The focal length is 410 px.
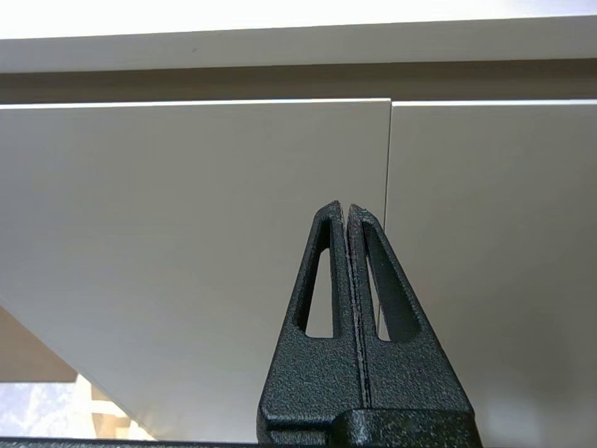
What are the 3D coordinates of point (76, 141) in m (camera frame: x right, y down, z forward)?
(-0.178, -0.066, 0.329)

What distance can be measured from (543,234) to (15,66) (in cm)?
42.1

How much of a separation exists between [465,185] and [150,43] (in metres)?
0.241

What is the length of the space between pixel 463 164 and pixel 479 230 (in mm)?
69

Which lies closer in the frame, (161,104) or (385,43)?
(385,43)

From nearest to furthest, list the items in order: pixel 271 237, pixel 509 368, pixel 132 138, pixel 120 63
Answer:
pixel 120 63 < pixel 132 138 < pixel 271 237 < pixel 509 368

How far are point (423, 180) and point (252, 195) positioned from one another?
0.454ft

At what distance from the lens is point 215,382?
0.618m

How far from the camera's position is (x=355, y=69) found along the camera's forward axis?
0.859 feet

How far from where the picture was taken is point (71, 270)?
0.459 m

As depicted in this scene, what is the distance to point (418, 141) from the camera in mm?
281

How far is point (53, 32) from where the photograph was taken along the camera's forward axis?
0.281 m

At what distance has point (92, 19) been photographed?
0.287 m

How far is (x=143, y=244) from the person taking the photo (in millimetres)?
408

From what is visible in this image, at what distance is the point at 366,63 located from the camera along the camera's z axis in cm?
25.7

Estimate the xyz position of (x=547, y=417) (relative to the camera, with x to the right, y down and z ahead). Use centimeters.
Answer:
(34.5, 26.9, 53.9)

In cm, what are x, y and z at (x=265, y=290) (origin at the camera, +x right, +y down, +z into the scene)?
(-3.5, 7.1, 43.1)

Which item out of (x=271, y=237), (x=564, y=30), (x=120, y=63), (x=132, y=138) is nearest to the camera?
(x=564, y=30)

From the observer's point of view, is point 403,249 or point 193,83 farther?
point 403,249

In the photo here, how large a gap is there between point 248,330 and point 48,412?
0.853 metres

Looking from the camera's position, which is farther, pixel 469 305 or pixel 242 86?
pixel 469 305

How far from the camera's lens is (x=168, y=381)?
64.3 centimetres

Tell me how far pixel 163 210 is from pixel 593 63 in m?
0.340
